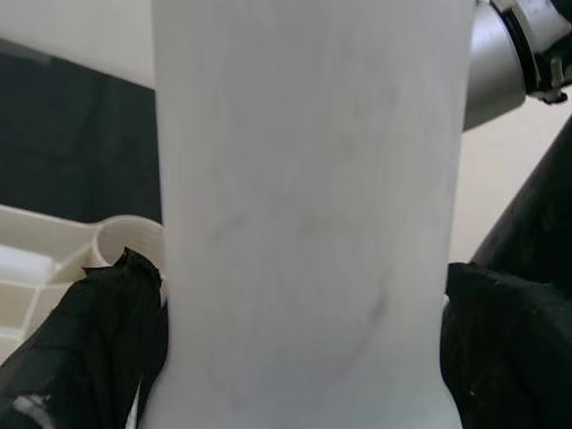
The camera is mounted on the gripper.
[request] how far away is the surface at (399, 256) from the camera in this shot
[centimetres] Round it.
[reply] 6
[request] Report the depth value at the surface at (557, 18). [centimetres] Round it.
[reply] 24
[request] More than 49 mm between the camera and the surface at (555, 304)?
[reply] yes
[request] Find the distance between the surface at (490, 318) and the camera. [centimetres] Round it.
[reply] 8
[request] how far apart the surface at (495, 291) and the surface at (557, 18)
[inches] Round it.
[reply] 9
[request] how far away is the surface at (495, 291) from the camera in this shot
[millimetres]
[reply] 79
